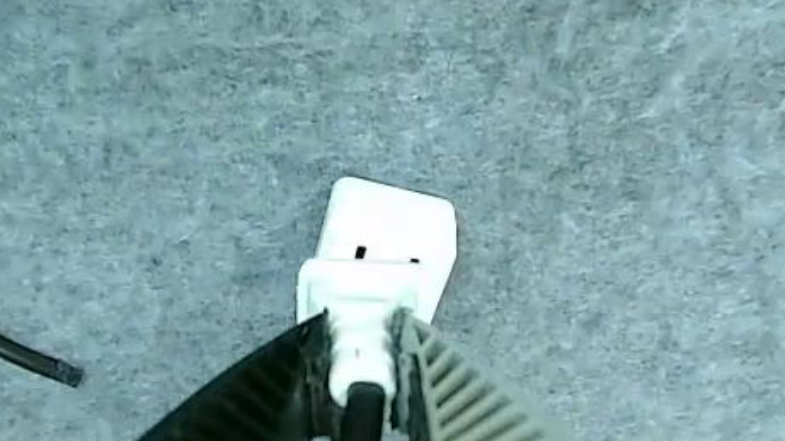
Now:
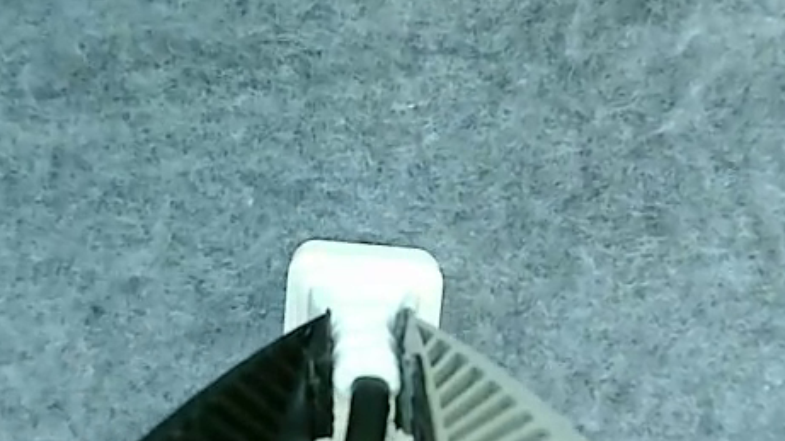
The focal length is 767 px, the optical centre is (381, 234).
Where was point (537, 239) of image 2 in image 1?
[526, 204]
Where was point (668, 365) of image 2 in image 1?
[635, 299]
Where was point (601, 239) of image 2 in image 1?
[583, 203]
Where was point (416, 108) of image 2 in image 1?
[419, 98]
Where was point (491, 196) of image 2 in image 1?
[486, 169]
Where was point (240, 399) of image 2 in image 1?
on the gripper
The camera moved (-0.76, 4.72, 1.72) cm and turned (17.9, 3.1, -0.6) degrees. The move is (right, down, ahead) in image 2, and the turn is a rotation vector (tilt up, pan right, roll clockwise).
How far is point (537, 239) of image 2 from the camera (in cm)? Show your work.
In image 1: (526, 204)
Lens distortion: small
Corrected for the turn = (526, 204) rotated by (-17.9, -3.1, 0.6) degrees = (487, 450)
Disparity in y = 450 - 239 = 211 px
Pixels from centre = 450 - 234 = 216 px
Depth = (focal length * move down - pixels from centre * move ahead) / disparity = (767 * 4.72 - 216 * 1.72) / 211 = (3620.24 - 371.52) / 211 = 3248.72 / 211 = 15.4 cm
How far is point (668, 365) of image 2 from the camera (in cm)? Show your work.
In image 1: (635, 299)
Lens distortion: small
Corrected for the turn = (635, 299) rotated by (-17.9, -3.1, 0.6) degrees = (606, 555)
Disparity in y = 555 - 365 = 190 px
Pixels from centre = 555 - 234 = 321 px
Depth = (focal length * move down - pixels from centre * move ahead) / disparity = (767 * 4.72 - 321 * 1.72) / 190 = (3620.24 - 552.12) / 190 = 3068.12 / 190 = 16.1 cm
